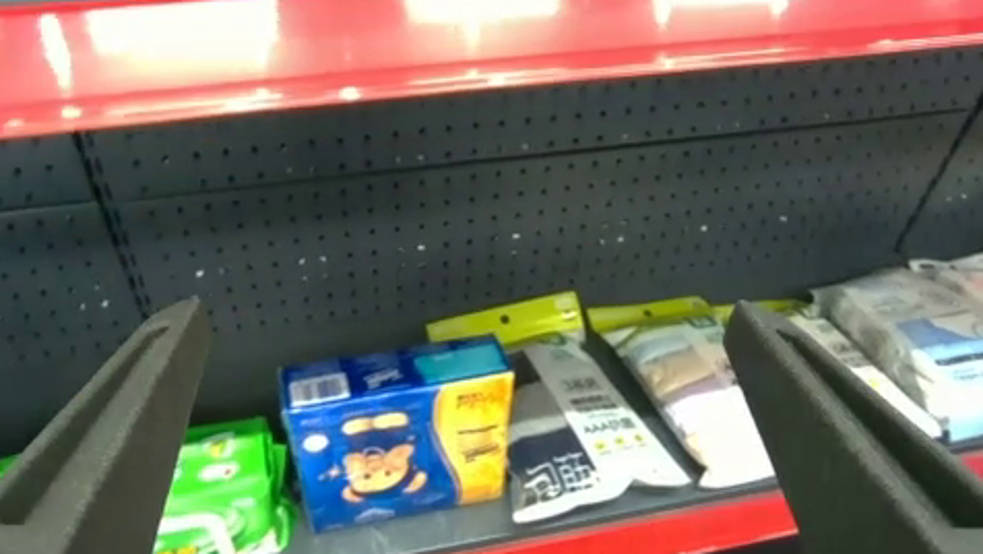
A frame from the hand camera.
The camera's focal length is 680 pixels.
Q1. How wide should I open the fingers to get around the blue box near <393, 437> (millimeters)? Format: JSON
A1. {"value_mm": 155}

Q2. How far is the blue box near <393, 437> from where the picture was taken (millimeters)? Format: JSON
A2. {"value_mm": 482}

